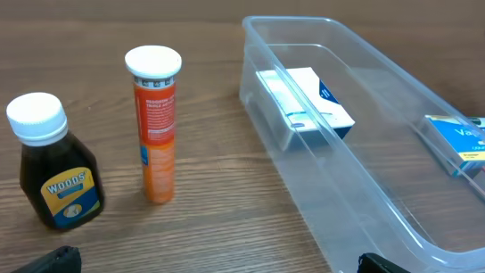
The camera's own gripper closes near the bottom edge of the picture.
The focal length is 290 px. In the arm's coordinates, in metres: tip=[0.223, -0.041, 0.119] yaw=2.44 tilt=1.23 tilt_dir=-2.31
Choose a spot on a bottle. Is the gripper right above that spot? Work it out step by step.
Bottle: pixel (61, 183)
Where the gripper would land: below the picture
Gap right in the picture ≈ -0.100 m
Gap up in the picture ≈ 0.084 m
Picture right, in the arm's axes = (cos(yaw), sin(yaw)) = (cos(2.44), sin(2.44)) = (-0.764, 0.645)
Picture up, in the arm's axes = (-sin(yaw), cos(yaw)) = (-0.645, -0.764)
Move = gap right × picture right + gap up × picture up = -0.100 × (-0.764, 0.645) + 0.084 × (-0.645, -0.764) = (0.022, -0.129) m
New position = tip + move = (0.223, -0.041) + (0.022, -0.129) = (0.245, -0.170) m
Length of the move = √(0.022² + (-0.129)²) = 0.131 m
Lined up (within 0.02 m)? 0.131 ≥ 0.02, so no
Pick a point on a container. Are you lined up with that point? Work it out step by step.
Container: pixel (383, 204)
Where the gripper would land: below the picture
Gap right in the picture ≈ 0.104 m
Gap up in the picture ≈ 0.059 m
Picture right, in the arm's axes = (cos(yaw), sin(yaw)) = (cos(2.44), sin(2.44)) = (-0.764, 0.645)
Picture up, in the arm's axes = (-sin(yaw), cos(yaw)) = (-0.645, -0.764)
Move = gap right × picture right + gap up × picture up = 0.104 × (-0.764, 0.645) + 0.059 × (-0.645, -0.764) = (-0.118, 0.022) m
New position = tip + move = (0.223, -0.041) + (-0.118, 0.022) = (0.105, -0.019) m
Length of the move = √((-0.118)² + 0.022²) = 0.120 m
Lined up (within 0.02 m)? 0.120 ≥ 0.02, so no
